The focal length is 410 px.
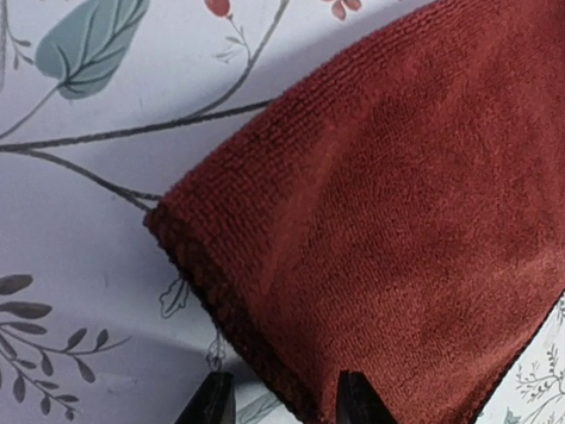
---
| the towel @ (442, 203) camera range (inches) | 4.5 |
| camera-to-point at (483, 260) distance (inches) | 5.0 |
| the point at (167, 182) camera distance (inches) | 3.3 |
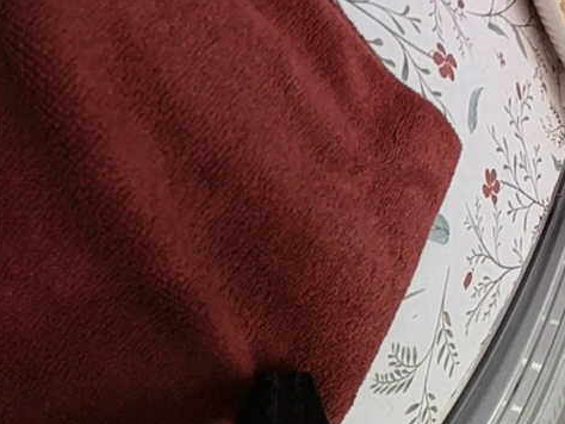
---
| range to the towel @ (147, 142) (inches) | 3.2 |
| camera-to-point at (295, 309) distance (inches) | 3.9 |
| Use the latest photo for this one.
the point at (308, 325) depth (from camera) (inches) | 4.0 |
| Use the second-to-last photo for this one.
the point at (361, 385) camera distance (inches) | 3.4 |
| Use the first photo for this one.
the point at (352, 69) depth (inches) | 3.5 |
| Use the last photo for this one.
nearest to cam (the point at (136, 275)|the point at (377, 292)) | point at (136, 275) |
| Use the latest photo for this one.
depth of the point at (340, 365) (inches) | 4.1 |
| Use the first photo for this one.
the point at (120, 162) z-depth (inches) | 3.1 |
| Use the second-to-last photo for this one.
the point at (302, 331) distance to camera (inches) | 3.8 |
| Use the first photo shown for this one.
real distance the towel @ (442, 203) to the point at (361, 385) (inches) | 2.3 |
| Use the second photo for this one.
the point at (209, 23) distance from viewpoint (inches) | 3.5 |
